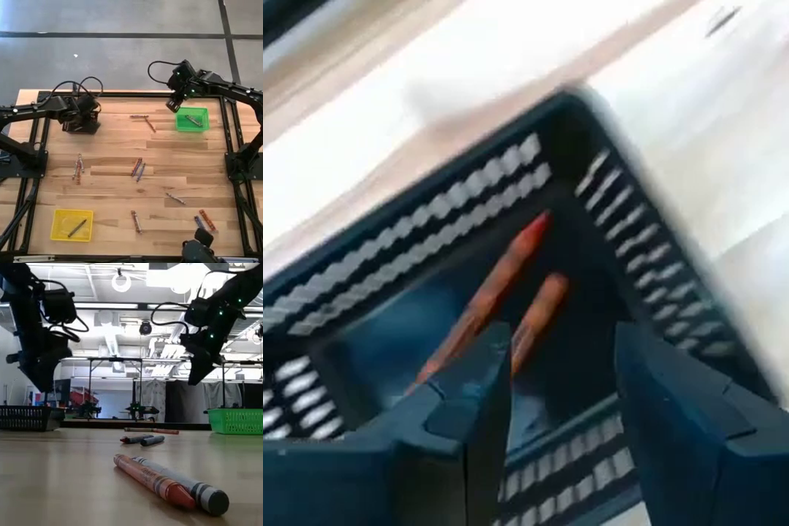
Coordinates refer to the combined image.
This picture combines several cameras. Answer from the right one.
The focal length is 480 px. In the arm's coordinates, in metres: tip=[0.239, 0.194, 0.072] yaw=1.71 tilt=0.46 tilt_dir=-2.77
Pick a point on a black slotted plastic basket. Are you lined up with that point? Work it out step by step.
Black slotted plastic basket: at (643, 252)
Where the gripper would land: (574, 332)
Gap right in the image ≈ 0.023 m
Gap up in the image ≈ 0.028 m
Image right, in the arm's axes = (cos(yaw), sin(yaw)) = (cos(1.71), sin(1.71)) = (-0.139, 0.990)
Image up, in the arm's axes = (-sin(yaw), cos(yaw)) = (-0.990, -0.139)
Move = gap right * image right + gap up * image up = 0.023 * (-0.139, 0.990) + 0.028 * (-0.990, -0.139) = (-0.031, 0.019) m
Target = tip + move = (0.239, 0.194) + (-0.031, 0.019) = (0.208, 0.213) m
Length of the move = sqrt((-0.031)^2 + 0.019^2) = 0.036 m
Lined up (within 0.02 m)? 0.036 >= 0.02, so no
